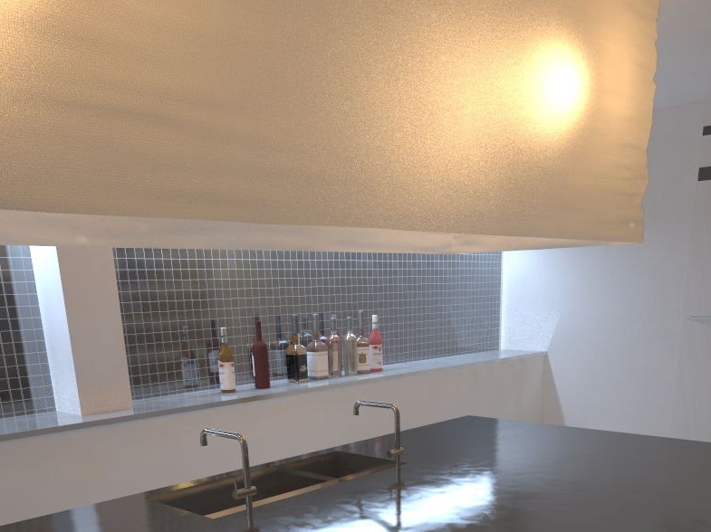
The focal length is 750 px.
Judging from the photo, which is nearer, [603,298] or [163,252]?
[163,252]

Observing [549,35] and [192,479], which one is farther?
[192,479]

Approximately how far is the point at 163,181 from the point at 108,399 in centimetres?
117

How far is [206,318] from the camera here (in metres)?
2.14

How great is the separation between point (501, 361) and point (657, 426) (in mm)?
627

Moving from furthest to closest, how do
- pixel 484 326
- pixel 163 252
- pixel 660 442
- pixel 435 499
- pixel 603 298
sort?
pixel 484 326 → pixel 603 298 → pixel 163 252 → pixel 660 442 → pixel 435 499

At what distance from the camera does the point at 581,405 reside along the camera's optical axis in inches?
115

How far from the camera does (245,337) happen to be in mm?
2234

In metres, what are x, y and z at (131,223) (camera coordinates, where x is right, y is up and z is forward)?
(-0.33, 0.05, 1.20)

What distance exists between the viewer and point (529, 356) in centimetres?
296

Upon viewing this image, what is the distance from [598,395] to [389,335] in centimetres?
88

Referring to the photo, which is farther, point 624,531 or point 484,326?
point 484,326

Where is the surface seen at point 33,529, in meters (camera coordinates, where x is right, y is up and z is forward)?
(-0.46, -0.36, 1.01)

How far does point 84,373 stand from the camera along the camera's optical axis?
68.4 inches

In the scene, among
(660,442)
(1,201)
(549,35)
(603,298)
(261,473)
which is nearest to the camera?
(1,201)

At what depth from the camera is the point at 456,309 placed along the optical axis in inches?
117

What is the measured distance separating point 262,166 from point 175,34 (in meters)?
0.13

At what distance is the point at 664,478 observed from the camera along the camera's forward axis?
1.19 meters

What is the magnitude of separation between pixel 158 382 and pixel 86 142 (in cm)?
142

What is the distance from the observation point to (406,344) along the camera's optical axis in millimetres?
2756

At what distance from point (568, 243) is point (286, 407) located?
0.88 meters

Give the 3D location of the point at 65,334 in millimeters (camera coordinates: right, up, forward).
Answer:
(-647, -151, 1735)

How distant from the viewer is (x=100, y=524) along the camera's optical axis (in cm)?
102
